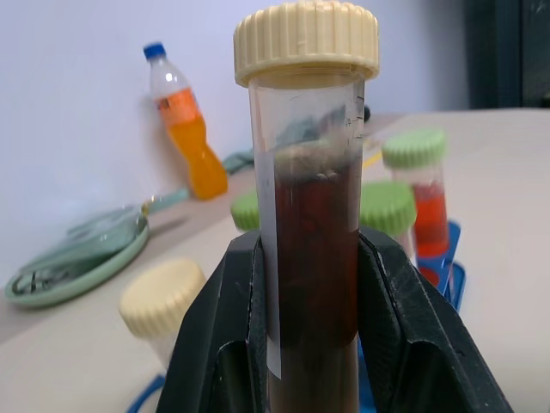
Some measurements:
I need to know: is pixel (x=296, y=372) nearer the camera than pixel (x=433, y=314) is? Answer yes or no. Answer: no
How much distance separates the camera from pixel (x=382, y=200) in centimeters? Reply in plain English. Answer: 14.2 cm or so.
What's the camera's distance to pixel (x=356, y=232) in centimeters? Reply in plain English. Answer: I'd say 8.1 cm.
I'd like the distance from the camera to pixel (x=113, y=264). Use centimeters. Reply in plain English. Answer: Roughly 42.3 cm.
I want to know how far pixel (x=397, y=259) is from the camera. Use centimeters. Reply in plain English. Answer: Around 7.3 cm.
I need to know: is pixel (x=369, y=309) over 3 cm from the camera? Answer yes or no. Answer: yes
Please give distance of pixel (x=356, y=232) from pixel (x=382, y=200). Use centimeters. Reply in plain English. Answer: Best guess: 6.7 cm.
